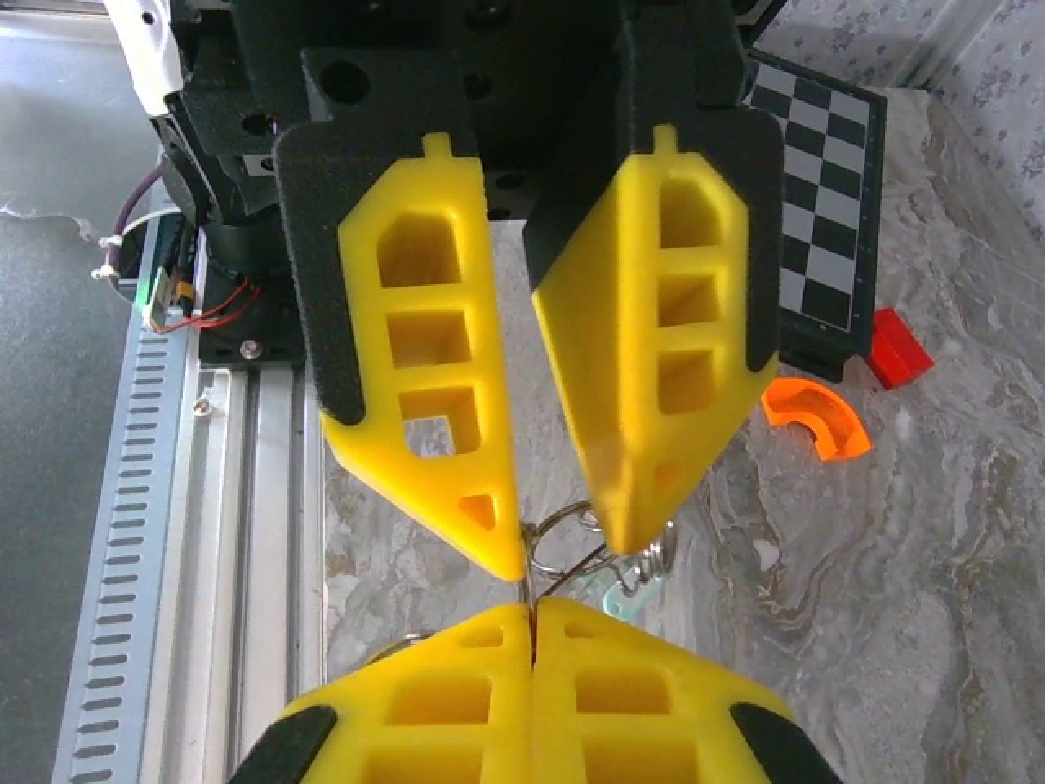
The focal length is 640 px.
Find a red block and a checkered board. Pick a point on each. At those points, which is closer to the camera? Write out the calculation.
Red block: at (898, 360), depth ≈ 50.7 cm
Checkered board: at (833, 121), depth ≈ 63.0 cm
Comparison: 50.7 < 63.0
Closer to the camera: red block
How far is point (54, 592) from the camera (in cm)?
35.6
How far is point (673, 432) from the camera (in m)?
0.099
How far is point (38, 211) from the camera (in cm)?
47.5
